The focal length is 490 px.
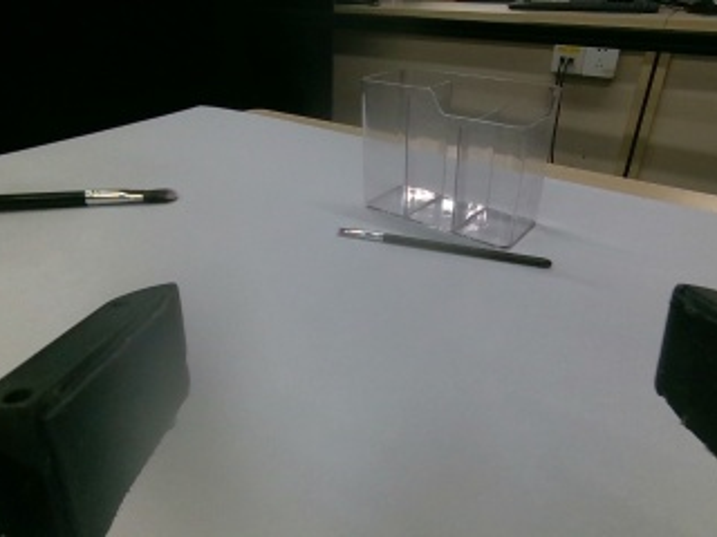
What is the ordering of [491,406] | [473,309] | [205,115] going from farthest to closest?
1. [205,115]
2. [473,309]
3. [491,406]

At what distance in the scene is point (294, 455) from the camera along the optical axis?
0.195 m

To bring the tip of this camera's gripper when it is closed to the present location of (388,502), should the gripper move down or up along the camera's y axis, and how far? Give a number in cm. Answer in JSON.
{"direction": "down", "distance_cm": 7.9}

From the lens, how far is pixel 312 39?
1373mm

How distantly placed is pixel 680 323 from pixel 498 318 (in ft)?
0.617

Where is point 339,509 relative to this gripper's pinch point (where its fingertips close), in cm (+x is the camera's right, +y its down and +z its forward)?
(-2.0, 8.0, 6.3)

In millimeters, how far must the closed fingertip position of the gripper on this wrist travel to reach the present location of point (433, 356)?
137

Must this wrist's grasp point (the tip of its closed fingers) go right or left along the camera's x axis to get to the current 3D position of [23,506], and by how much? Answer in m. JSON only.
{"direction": "left", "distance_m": 0.051}

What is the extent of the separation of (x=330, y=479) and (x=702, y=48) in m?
1.099

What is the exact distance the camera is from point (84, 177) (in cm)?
46.7

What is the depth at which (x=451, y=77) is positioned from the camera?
1.181 feet

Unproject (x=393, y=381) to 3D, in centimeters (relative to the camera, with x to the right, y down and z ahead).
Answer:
(1.6, 5.3, 22.8)

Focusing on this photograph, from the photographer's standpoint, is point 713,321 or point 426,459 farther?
point 426,459

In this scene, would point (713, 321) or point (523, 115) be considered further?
point (523, 115)

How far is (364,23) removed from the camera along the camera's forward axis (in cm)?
127.1

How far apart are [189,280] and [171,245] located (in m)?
0.055

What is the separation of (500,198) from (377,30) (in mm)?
1112

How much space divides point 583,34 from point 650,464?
106.0cm

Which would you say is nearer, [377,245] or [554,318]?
[554,318]

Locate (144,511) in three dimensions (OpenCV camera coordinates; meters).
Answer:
(-0.077, 0.088, 0.177)

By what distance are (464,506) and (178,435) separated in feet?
0.391

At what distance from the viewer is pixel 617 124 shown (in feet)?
4.483

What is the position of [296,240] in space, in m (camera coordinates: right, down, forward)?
(-0.044, -0.020, 0.350)

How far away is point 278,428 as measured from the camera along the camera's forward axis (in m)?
0.207

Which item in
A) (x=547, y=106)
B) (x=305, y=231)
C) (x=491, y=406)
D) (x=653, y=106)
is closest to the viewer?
(x=491, y=406)

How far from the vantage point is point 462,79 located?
35.6 centimetres

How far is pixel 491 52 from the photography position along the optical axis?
57.61 inches
